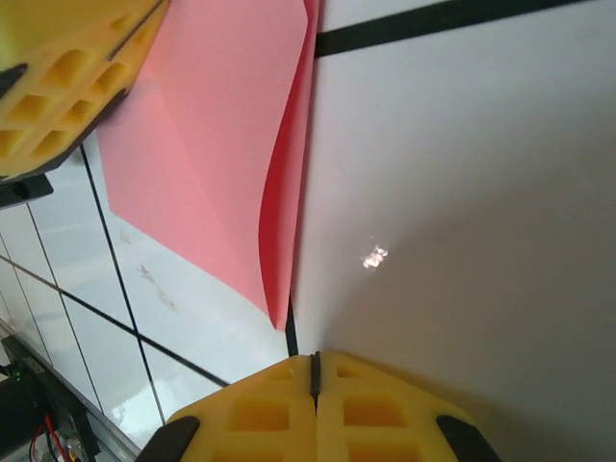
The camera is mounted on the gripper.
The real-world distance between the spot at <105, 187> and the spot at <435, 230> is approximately 12.8 centimetres.
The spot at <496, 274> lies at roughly 6.2 centimetres from the camera.
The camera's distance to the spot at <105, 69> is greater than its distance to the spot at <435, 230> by 2.4 centimetres.
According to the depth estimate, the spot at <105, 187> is 14.4 centimetres from the camera.
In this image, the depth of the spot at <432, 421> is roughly 6.4 centimetres.
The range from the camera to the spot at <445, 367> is 7.4 centimetres.
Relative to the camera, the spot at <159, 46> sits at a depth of 9.6 centimetres.
